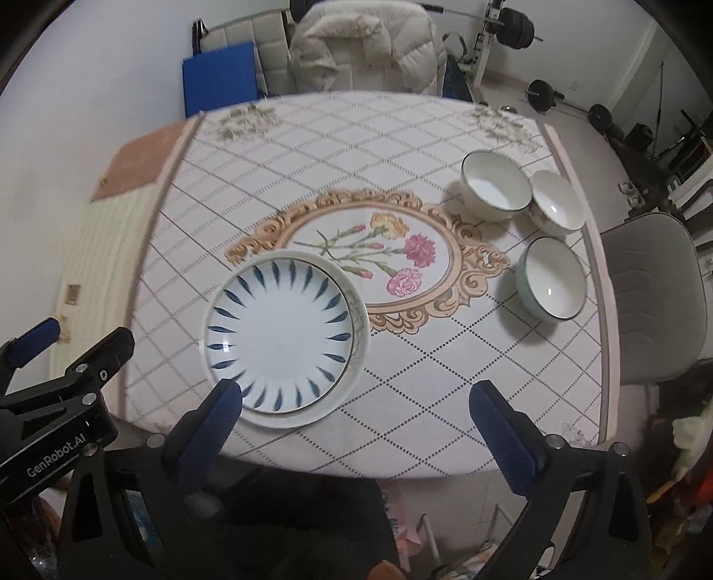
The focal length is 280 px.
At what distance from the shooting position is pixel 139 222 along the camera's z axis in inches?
15.96

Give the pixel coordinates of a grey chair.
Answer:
[655, 294]

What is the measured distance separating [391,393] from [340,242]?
0.21m

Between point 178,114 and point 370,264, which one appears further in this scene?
point 178,114

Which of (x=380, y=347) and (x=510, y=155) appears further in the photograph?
(x=510, y=155)

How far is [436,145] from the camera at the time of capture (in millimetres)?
414

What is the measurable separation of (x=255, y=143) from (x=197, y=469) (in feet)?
1.73

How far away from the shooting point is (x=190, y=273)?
36.8 centimetres

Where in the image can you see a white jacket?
(366, 48)

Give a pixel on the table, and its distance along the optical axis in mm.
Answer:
(401, 379), 318 mm

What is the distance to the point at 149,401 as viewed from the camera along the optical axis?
316 mm

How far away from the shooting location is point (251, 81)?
74.2cm

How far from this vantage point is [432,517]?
791 millimetres

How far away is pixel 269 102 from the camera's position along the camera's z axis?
472 mm

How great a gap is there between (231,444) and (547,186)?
0.62 metres

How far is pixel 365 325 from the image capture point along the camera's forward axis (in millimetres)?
291

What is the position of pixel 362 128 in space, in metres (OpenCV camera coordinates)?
(0.011, -0.315, 0.429)

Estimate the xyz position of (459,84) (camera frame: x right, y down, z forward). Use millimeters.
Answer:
(671, -1412, 1274)

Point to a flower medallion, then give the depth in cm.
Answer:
(379, 249), 36.3 cm

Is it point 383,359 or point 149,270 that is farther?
point 149,270

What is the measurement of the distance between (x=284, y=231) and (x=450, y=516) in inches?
44.77
